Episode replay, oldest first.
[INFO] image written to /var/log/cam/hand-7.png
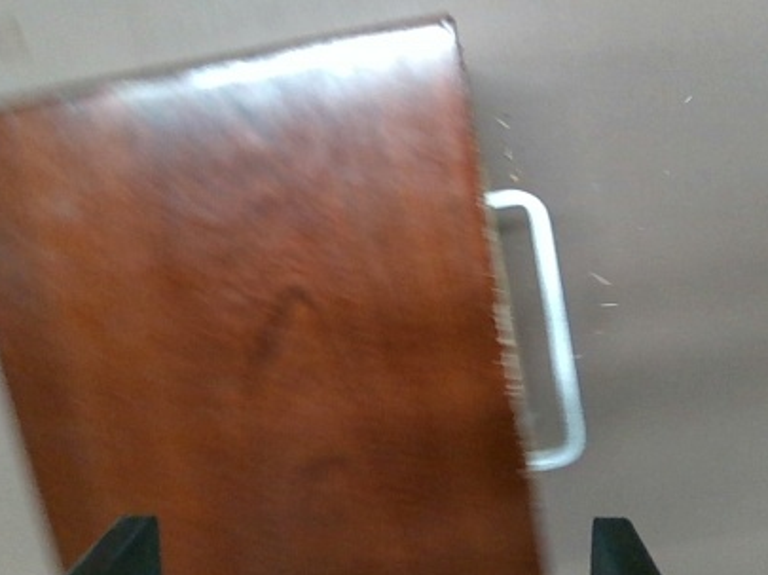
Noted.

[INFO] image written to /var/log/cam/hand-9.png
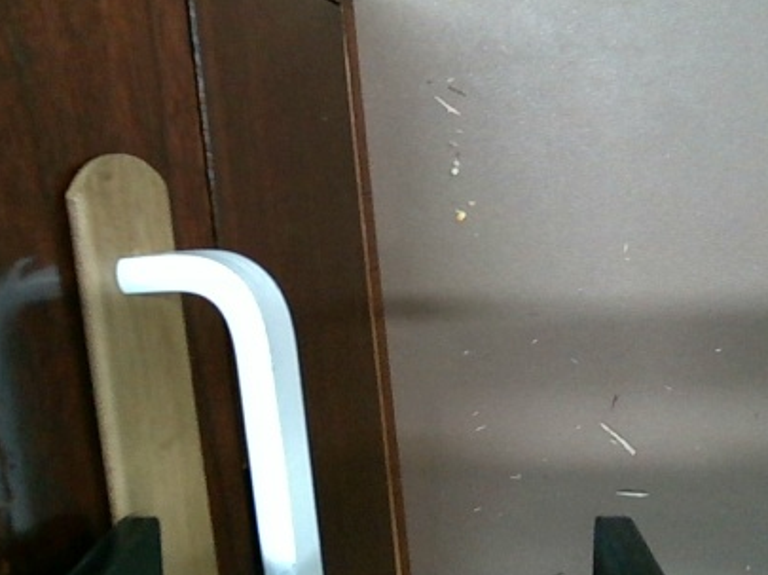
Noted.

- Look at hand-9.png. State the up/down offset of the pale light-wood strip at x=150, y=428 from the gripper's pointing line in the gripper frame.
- 29 mm up
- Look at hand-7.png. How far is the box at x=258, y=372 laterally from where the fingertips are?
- 73 mm left
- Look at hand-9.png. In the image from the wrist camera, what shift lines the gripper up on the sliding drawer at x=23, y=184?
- 60 mm left, then 79 mm up
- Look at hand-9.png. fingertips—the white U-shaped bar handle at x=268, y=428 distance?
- 43 mm
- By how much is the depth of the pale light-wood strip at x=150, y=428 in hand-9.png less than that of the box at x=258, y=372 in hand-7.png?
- 215 mm
